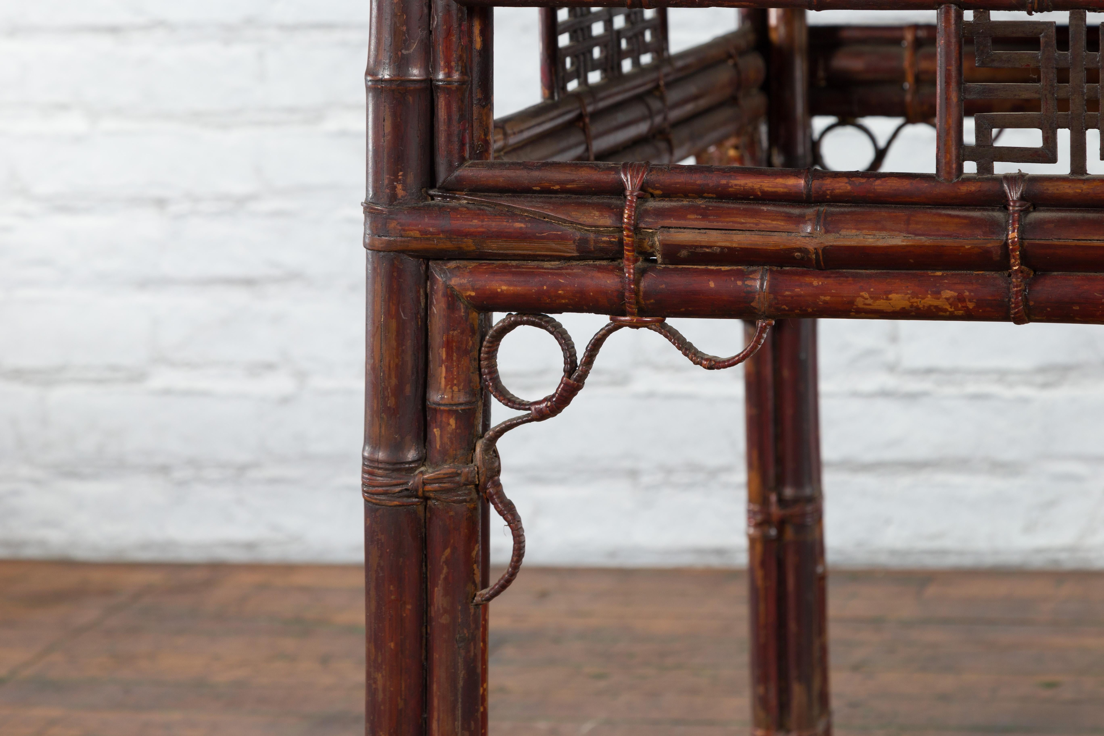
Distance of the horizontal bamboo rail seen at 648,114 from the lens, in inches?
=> 59.9in.
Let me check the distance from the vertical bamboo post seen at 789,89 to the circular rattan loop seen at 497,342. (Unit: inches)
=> 25.2in.
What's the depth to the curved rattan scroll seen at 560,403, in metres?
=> 1.271m.
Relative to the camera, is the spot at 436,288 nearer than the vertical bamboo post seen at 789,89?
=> Yes.
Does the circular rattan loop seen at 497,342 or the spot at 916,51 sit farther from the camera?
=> The spot at 916,51.
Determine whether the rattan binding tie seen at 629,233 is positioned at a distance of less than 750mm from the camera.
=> No.
